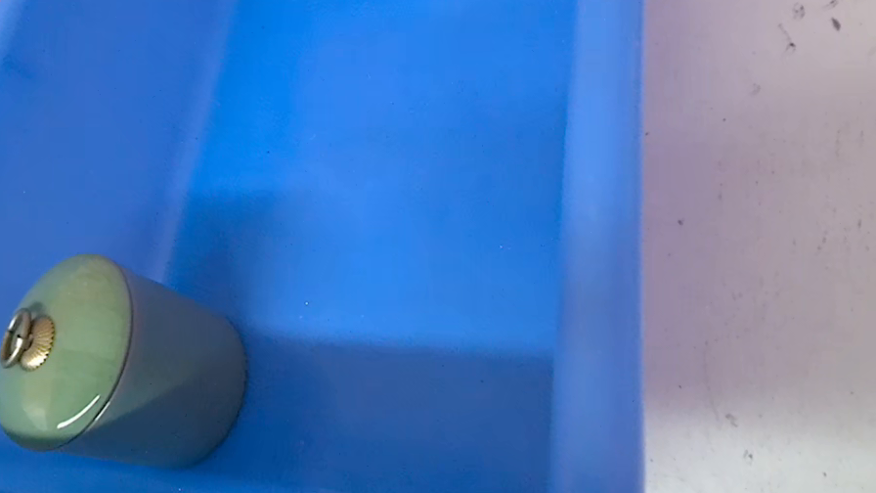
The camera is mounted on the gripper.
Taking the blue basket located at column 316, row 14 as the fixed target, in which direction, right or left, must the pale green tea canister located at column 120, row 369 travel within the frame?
Right.

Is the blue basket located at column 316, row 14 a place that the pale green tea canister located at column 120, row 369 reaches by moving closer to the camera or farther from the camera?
Farther.

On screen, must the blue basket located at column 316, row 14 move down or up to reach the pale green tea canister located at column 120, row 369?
Down.

